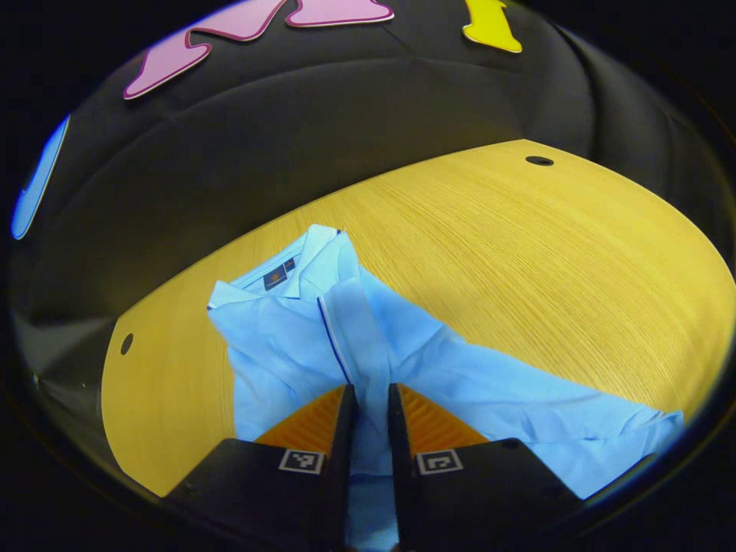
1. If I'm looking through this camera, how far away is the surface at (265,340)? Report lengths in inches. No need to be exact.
7 inches from the camera.
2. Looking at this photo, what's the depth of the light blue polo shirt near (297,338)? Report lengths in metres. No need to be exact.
Estimated at 0.17 metres.
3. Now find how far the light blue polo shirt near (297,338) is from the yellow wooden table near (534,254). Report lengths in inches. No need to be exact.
Just about 8 inches.
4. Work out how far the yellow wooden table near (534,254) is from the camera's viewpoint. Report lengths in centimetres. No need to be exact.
Maybe 16 centimetres.
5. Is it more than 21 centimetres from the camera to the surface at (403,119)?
yes
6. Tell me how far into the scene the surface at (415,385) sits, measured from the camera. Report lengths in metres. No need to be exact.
0.13 metres from the camera.
